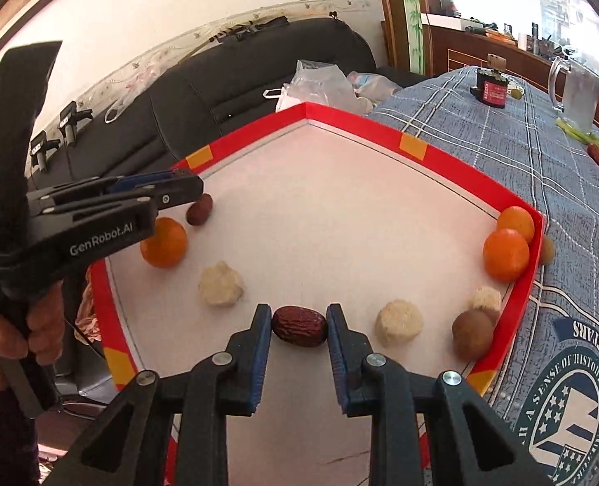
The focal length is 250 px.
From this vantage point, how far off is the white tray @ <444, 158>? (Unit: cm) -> 17.0 cm
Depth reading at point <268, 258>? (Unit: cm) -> 15.7 cm
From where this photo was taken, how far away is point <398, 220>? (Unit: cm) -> 16.2 cm
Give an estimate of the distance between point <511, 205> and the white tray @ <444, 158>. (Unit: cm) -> 6.5 cm
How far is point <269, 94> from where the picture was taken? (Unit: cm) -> 84.4 cm
